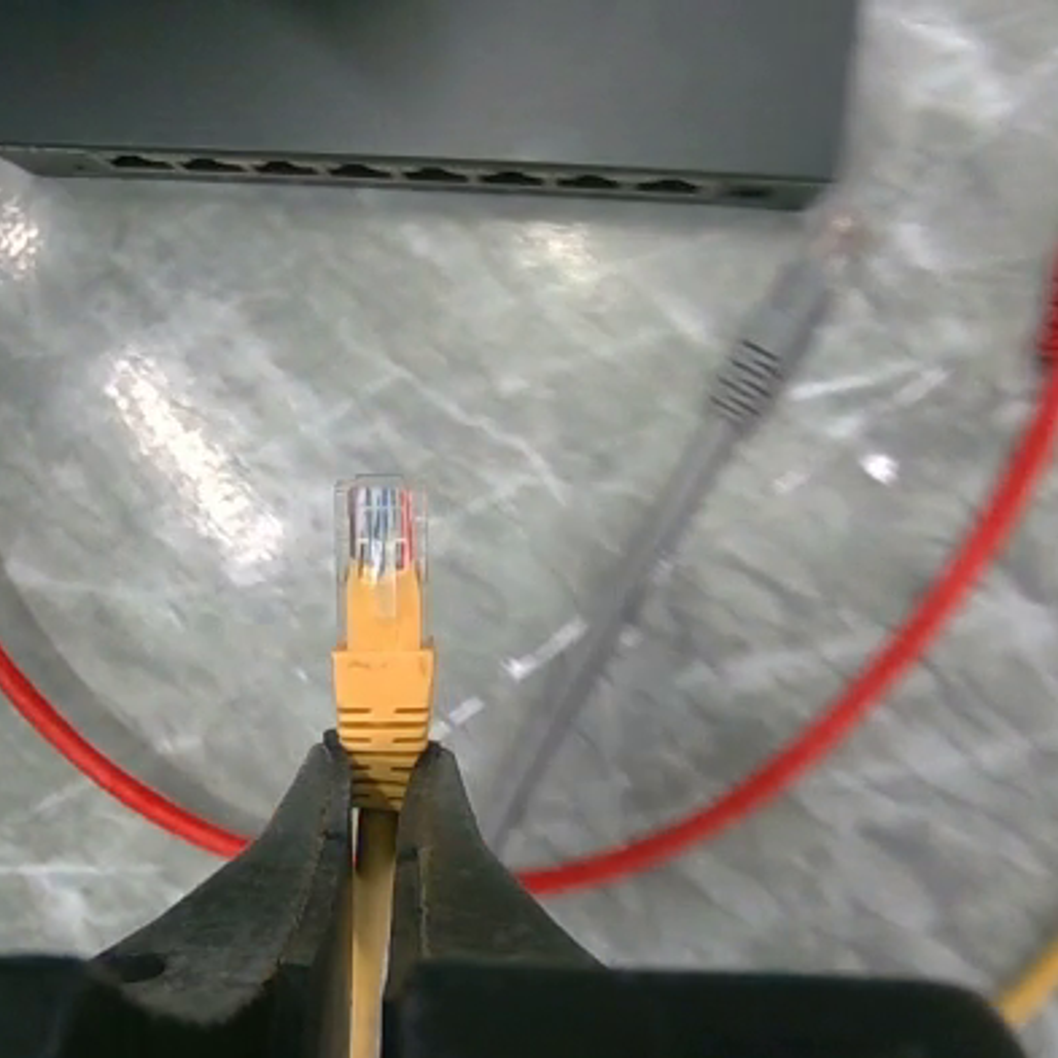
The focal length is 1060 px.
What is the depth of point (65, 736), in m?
0.23
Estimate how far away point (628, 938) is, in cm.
23.8
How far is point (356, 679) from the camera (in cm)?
13.7
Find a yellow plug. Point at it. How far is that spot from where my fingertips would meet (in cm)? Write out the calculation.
Where the fingertips would meet: at (383, 772), depth ≈ 14.9 cm
Yellow plug: at (386, 660), depth ≈ 13.7 cm
Forward = object depth − fingertip depth = 13.7 − 14.9 = -1.2 cm
Right of the fingertips ≈ 0.1 cm
Down from the fingertips ≈ -1.6 cm
Distance = √(forward² + right² + down²) = √((-1.2)² + 0.1² + (-1.6)²) = 2.0 cm
